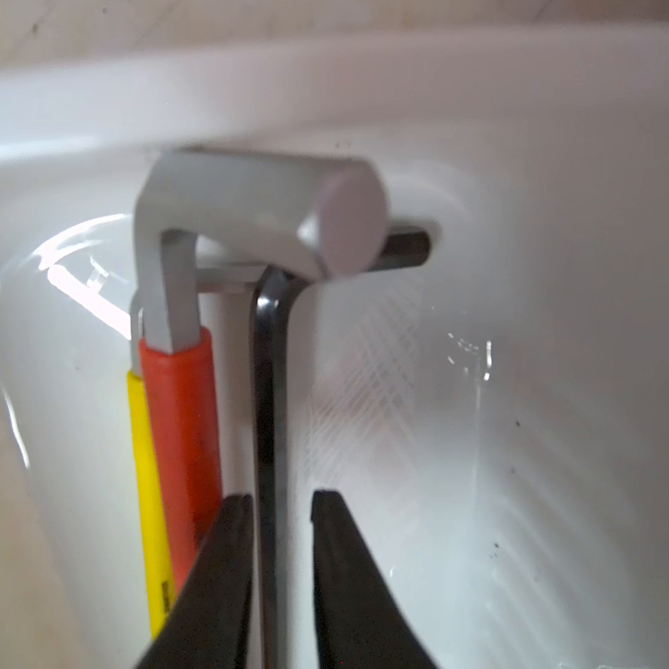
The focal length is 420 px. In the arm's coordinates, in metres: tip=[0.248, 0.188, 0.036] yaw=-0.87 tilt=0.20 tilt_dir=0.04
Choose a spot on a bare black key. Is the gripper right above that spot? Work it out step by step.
Bare black key: pixel (271, 387)
Where the gripper would land: (267, 475)
Offset right in the picture: about 0.002 m
Offset up in the picture: about 0.024 m
Picture right, in the arm's axes = (cos(yaw), sin(yaw)) = (cos(-0.87), sin(-0.87)) = (0.645, -0.764)
Picture up, in the arm's axes = (-sin(yaw), cos(yaw)) = (0.764, 0.645)
Move = offset right * picture right + offset up * picture up = 0.002 * (0.645, -0.764) + 0.024 * (0.764, 0.645) = (0.020, 0.014) m
Goal = tip + move = (0.248, 0.188) + (0.020, 0.014) = (0.268, 0.202) m
Length of the move = sqrt(0.020^2 + 0.014^2) = 0.024 m
Lined up (within 0.02 m)? 0.024 >= 0.02, so no
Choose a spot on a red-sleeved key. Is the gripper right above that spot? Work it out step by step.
Red-sleeved key: pixel (182, 411)
Where the gripper would land: (267, 475)
Offset right in the picture: about -0.018 m
Offset up in the picture: about 0.035 m
Picture right, in the arm's axes = (cos(yaw), sin(yaw)) = (cos(-0.87), sin(-0.87)) = (0.645, -0.764)
Picture up, in the arm's axes = (-sin(yaw), cos(yaw)) = (0.764, 0.645)
Move = offset right * picture right + offset up * picture up = -0.018 * (0.645, -0.764) + 0.035 * (0.764, 0.645) = (0.015, 0.036) m
Goal = tip + move = (0.248, 0.188) + (0.015, 0.036) = (0.263, 0.224) m
Length of the move = sqrt(0.015^2 + 0.036^2) = 0.039 m
Lined up (within 0.02 m)? 0.039 >= 0.02, so no
